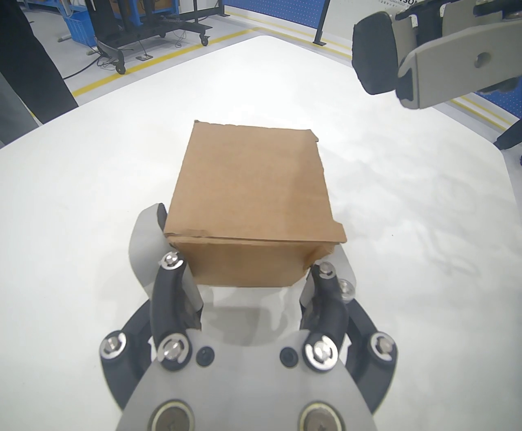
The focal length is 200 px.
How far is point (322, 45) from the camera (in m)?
2.285
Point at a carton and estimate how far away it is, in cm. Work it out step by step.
Pixel: (253, 192)
Edges: (171, 201), (331, 213)
Span in the image = √((331 - 171)² + (213 - 201)²) = 160 px
Physical span ≈ 7.8 cm
Distance from the camera = focal length × physical span / span in the image = 200 × 7.8 / 160 = 9.8 cm
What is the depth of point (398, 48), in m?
0.132
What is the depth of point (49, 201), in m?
0.166
